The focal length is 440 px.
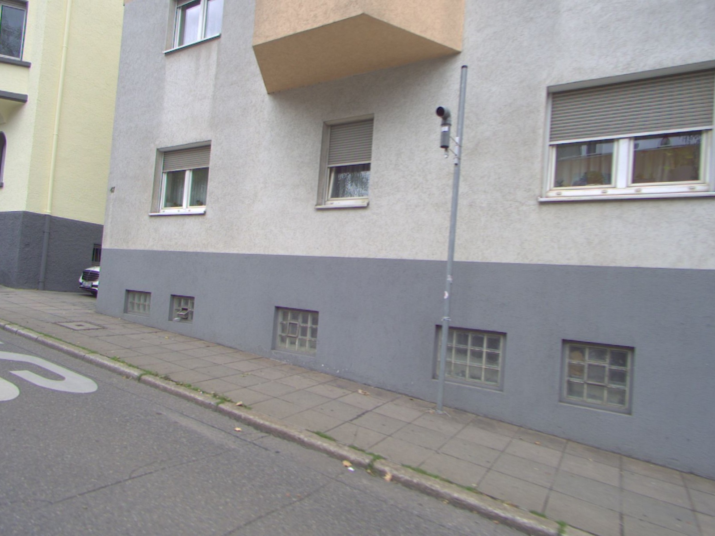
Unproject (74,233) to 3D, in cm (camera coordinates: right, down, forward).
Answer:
(-863, -100, 1330)

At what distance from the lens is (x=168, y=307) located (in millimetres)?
8614

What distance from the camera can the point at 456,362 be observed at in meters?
5.82

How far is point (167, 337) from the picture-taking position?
8002 millimetres

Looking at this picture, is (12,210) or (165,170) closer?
(165,170)

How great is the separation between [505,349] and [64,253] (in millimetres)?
13122

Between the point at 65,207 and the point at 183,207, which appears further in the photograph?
the point at 65,207

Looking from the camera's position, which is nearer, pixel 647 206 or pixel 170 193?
pixel 647 206

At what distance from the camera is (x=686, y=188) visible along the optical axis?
485cm

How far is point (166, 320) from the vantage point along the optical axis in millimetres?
8606

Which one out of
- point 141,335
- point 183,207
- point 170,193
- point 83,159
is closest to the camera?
point 141,335

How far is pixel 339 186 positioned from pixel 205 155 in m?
3.07

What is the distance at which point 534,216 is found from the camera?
5.42 metres

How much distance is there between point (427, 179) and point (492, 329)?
2.14m

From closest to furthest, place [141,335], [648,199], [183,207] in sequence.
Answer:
[648,199] < [141,335] < [183,207]

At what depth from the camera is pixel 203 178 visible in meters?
9.13

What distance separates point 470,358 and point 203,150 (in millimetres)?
6396

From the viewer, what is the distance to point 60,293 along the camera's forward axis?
13.0m

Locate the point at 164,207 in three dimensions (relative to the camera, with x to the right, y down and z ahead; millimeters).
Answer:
(-4093, -1225, 9294)

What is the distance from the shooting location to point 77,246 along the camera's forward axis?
43.8 feet

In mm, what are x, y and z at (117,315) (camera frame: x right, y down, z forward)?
(-5182, 980, 9401)

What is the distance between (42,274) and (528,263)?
13261 mm

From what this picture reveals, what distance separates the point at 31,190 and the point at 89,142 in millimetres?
2302
